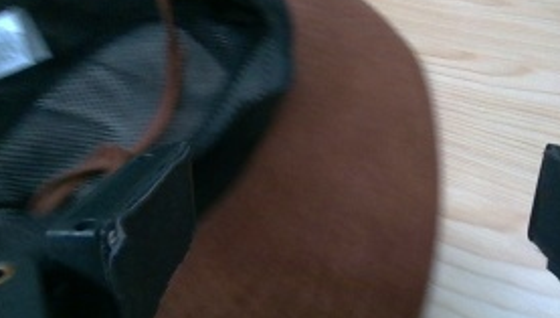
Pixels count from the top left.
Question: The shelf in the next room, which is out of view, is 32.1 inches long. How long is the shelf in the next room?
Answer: 32.1 inches

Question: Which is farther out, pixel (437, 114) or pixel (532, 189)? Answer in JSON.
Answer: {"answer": "pixel (437, 114)"}

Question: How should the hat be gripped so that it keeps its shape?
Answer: Gently, by the edge, without crushing it.

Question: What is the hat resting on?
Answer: The hat is resting on a light, wood-grained surface.

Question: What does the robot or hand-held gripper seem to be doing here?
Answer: It seems to be reaching in to pick up or move a hat.

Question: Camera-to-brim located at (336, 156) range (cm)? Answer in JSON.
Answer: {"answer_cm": 22}

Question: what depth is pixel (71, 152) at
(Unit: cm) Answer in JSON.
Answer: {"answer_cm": 24}

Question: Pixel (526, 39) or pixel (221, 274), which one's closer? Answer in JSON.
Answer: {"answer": "pixel (221, 274)"}

